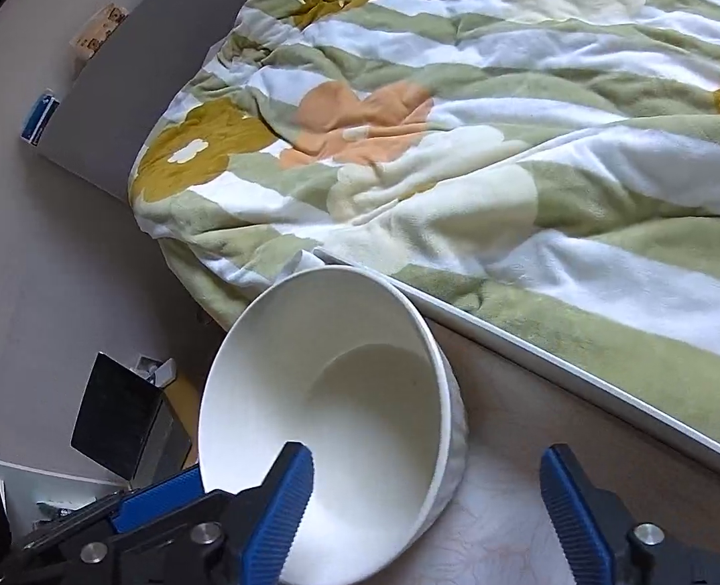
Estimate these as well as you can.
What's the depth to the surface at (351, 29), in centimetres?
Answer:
63.3 cm
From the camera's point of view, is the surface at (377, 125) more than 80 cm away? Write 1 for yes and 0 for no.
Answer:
0
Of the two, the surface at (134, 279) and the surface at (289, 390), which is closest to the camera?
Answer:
The surface at (289, 390)
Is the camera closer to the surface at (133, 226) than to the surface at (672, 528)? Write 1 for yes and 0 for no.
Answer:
0
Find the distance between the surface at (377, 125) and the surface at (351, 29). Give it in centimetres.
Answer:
25.8 cm
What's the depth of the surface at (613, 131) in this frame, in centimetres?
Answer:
29.9 cm
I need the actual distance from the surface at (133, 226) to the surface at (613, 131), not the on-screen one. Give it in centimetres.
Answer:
95.6 cm
